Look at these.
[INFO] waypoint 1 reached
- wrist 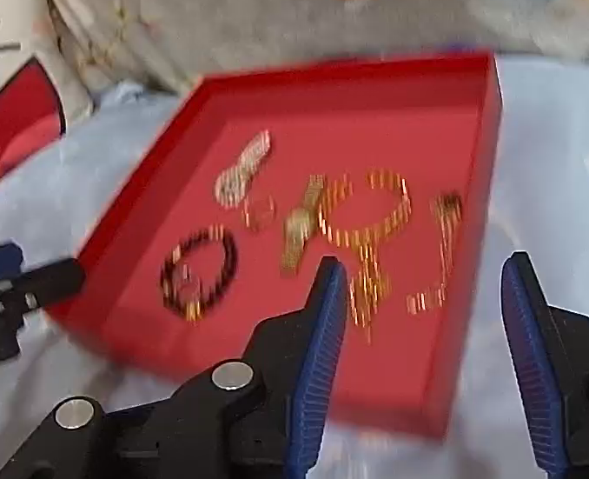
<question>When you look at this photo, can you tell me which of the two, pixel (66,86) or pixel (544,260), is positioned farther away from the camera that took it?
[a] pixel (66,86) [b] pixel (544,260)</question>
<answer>a</answer>
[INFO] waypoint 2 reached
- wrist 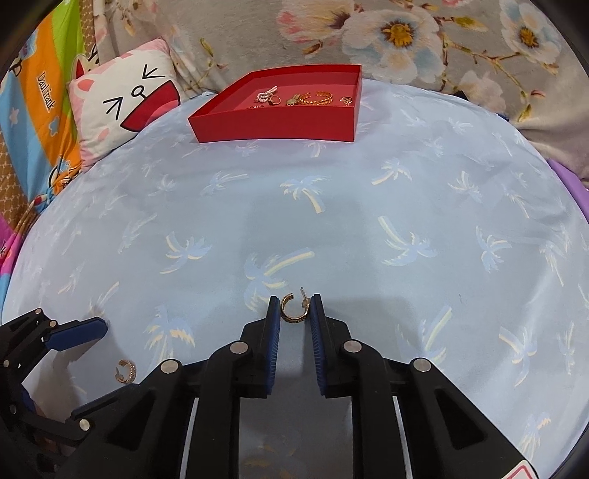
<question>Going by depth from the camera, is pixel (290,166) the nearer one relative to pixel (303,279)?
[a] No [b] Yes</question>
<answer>a</answer>
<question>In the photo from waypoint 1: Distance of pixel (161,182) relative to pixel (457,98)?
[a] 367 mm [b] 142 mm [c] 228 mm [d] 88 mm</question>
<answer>c</answer>
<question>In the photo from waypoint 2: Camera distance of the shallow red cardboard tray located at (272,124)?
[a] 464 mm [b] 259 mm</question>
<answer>b</answer>
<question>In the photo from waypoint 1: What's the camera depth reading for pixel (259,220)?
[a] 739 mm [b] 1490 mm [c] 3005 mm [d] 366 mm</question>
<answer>d</answer>
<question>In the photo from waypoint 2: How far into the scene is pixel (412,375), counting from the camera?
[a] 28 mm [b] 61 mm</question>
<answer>b</answer>
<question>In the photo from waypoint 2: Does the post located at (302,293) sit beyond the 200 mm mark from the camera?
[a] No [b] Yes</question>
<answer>a</answer>
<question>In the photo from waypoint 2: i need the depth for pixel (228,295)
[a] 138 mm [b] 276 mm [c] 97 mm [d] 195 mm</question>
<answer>a</answer>
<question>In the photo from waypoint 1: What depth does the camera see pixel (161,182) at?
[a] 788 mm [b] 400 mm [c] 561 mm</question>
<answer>b</answer>
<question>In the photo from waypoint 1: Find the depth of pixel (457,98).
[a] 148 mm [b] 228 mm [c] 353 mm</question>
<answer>c</answer>
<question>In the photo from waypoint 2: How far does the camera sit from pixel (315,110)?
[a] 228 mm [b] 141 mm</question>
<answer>a</answer>
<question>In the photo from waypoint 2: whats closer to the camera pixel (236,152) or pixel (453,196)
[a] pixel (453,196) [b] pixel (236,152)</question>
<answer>a</answer>
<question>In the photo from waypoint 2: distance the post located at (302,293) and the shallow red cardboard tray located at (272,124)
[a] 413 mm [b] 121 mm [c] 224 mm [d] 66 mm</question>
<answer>c</answer>
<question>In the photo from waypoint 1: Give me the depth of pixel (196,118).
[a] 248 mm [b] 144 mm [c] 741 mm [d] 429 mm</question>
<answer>d</answer>
